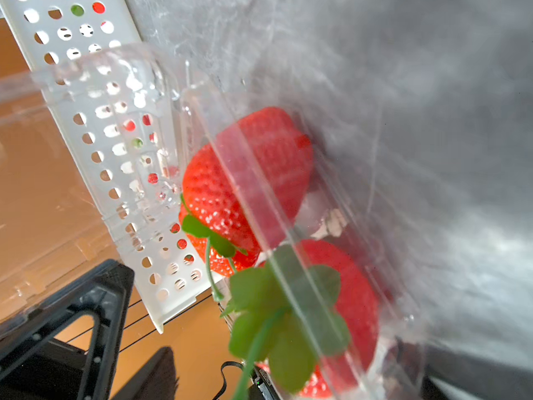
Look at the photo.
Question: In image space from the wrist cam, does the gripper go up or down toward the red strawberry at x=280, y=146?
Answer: up

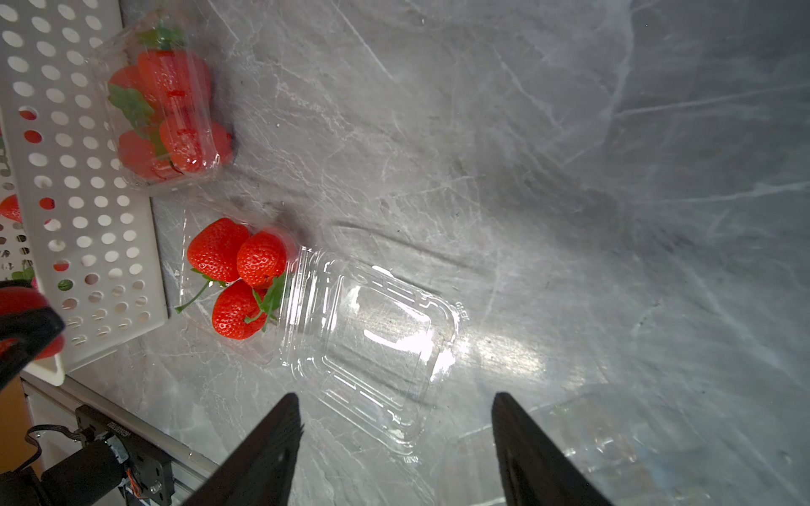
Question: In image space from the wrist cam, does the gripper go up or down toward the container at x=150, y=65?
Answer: up

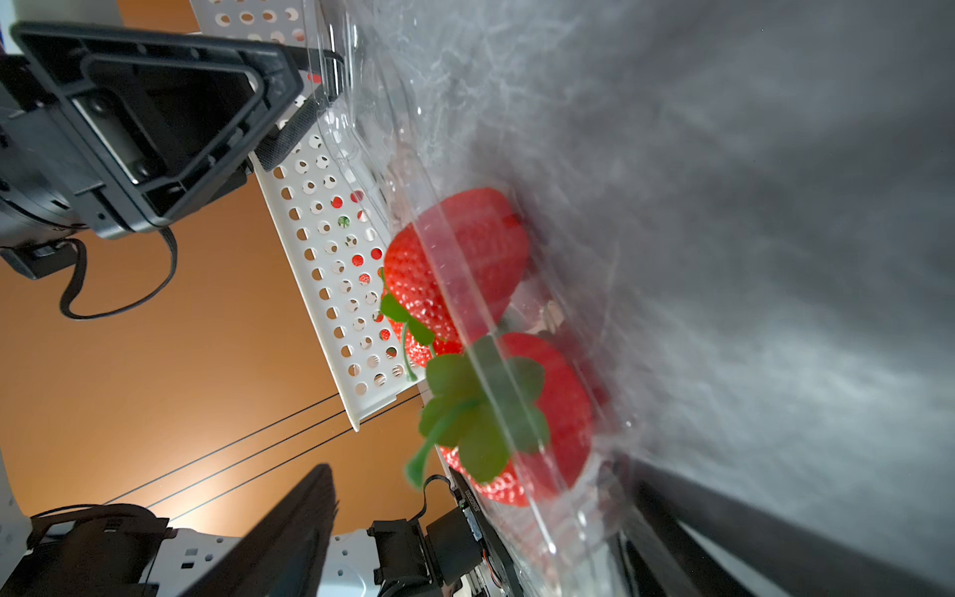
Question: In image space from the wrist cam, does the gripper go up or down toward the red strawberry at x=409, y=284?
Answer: up

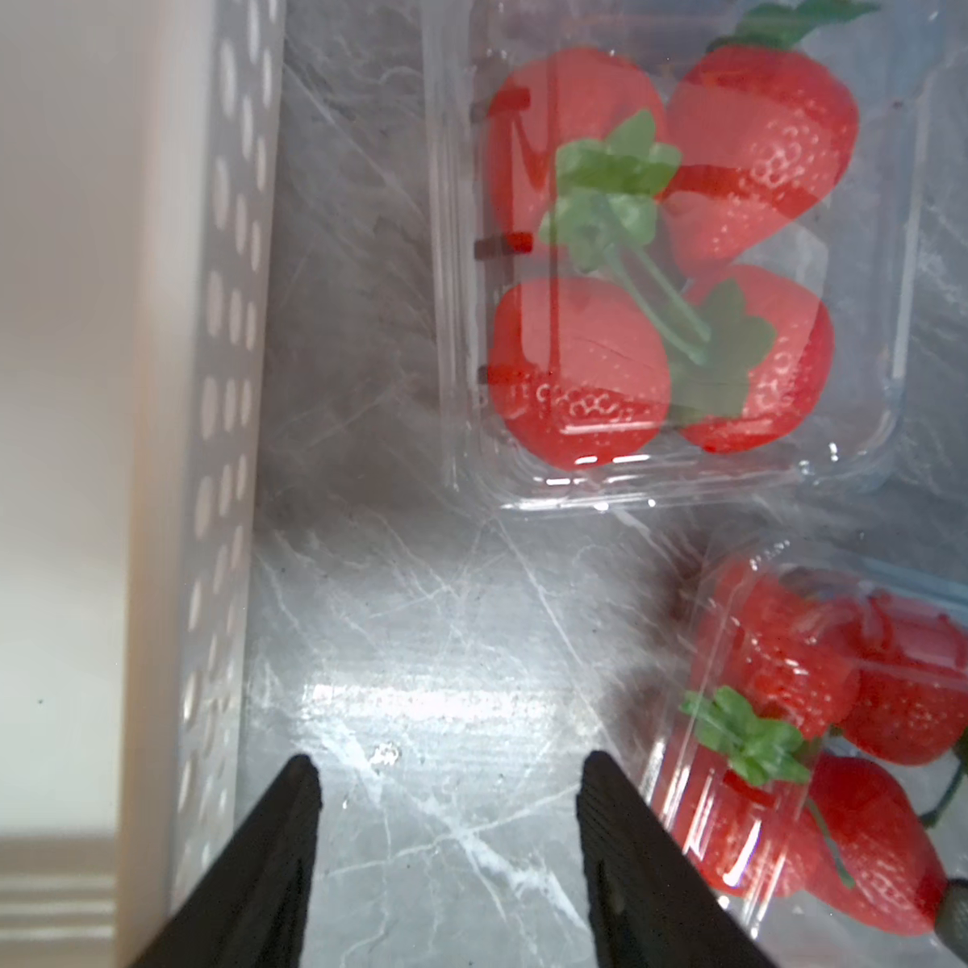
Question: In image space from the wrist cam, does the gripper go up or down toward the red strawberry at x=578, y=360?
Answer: up

